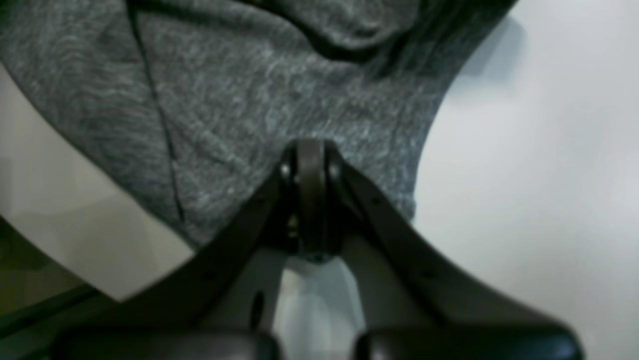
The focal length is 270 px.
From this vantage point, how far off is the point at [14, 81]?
14.1 centimeters
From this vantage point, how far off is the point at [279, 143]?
14.1 centimeters
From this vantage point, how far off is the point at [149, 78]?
14.1 centimeters
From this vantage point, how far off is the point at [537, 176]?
14.4 centimeters
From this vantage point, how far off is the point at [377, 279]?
7.1 centimeters
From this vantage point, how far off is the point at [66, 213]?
14.1 centimeters
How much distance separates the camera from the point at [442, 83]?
14.3 centimeters
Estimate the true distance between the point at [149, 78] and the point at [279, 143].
7.6 centimeters
